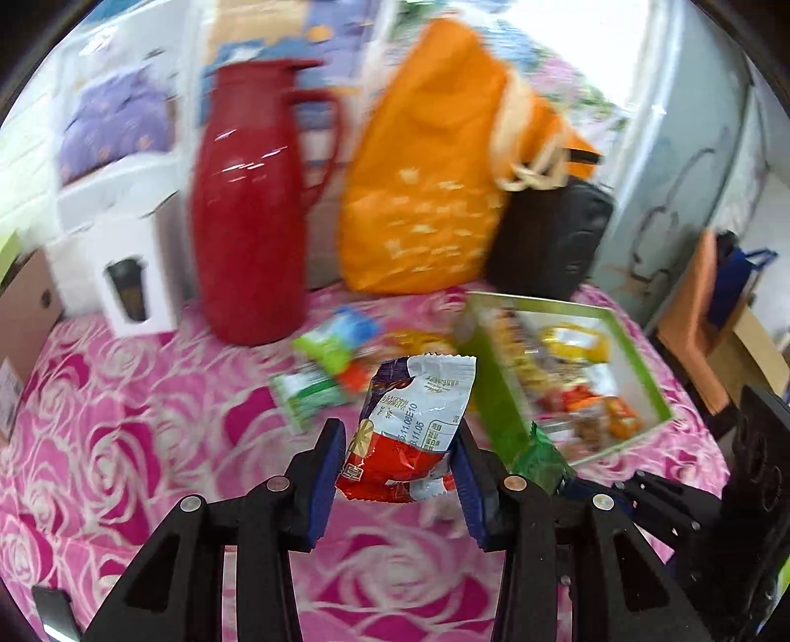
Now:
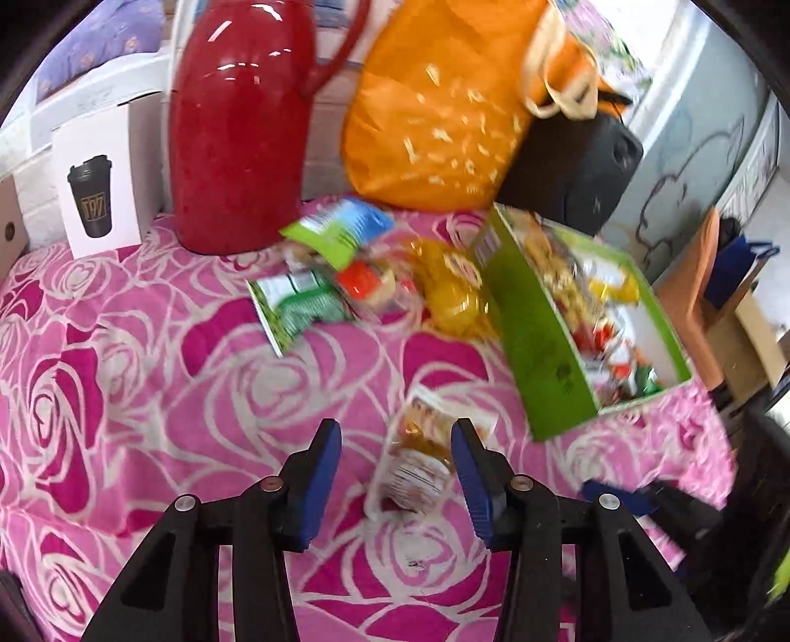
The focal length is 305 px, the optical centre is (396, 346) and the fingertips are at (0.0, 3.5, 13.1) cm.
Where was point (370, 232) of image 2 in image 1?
[361, 342]
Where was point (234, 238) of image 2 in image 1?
[255, 332]
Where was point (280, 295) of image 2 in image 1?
[295, 389]
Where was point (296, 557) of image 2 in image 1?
[303, 567]
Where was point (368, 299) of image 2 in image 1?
[362, 391]
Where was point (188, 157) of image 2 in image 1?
[208, 257]
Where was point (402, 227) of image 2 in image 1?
[393, 316]
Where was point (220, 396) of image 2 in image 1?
[254, 464]
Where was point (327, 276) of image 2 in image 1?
[330, 373]
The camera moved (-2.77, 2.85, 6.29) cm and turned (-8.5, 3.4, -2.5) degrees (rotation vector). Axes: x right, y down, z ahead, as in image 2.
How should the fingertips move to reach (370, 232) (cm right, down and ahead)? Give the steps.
In image 1: (361, 342)
Lens distortion: too large to triangulate
Depth by eye ≈ 18.4 cm
Right of the camera ≈ -1.7 cm
Down from the camera ≈ -7.3 cm
From the fingertips = (right, down, depth) - fingertips = (-1.7, -7.3, 18.4) - (0.0, 3.5, 13.1) = (-1.7, -10.8, 5.3) cm
Between the fingers? no
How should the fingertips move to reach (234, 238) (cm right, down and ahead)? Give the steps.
In image 1: (255, 332)
Lens distortion: too large to triangulate
Depth by eye ≈ 22.5 cm
Right of the camera ≈ -14.0 cm
Down from the camera ≈ -9.4 cm
From the fingertips = (right, down, depth) - fingertips = (-14.0, -9.4, 22.5) - (0.0, 3.5, 13.1) = (-14.0, -12.9, 9.4) cm
Between the fingers? no
